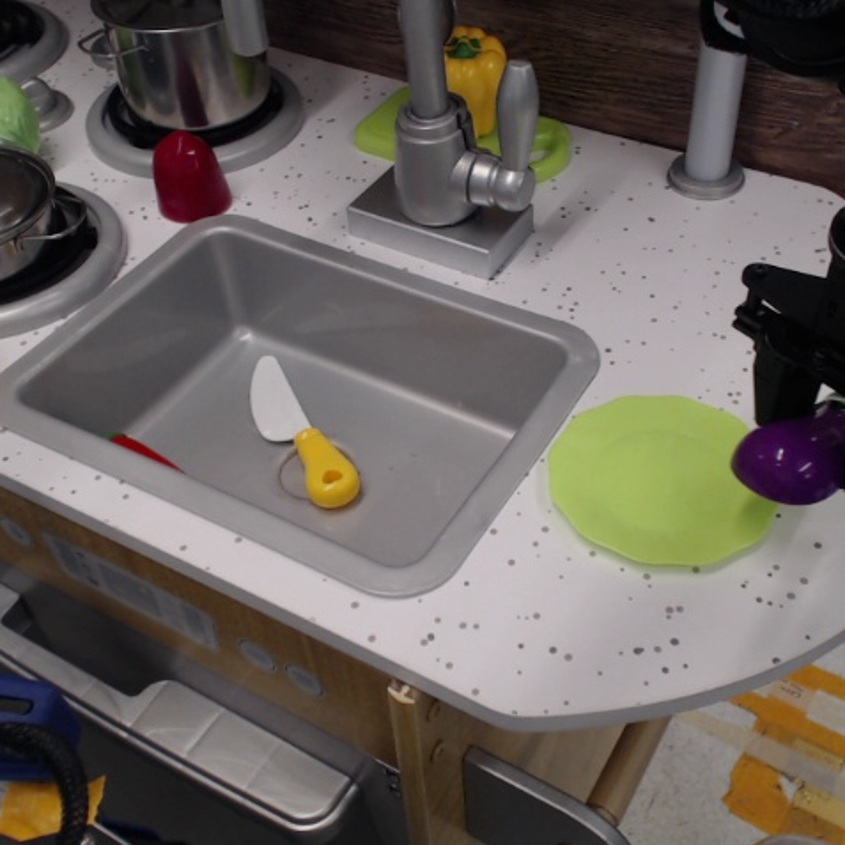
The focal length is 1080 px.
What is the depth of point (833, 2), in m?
0.234
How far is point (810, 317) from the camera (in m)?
0.395
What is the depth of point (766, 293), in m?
0.405
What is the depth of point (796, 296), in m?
0.403
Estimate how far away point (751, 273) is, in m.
0.413
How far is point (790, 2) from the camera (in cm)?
22.5
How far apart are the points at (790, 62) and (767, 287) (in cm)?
15.6
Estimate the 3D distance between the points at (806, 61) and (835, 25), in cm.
1.3
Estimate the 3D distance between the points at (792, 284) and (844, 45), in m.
0.170
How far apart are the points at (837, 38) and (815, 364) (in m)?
0.184
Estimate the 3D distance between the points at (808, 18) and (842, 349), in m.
0.174
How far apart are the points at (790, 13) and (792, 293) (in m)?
0.189
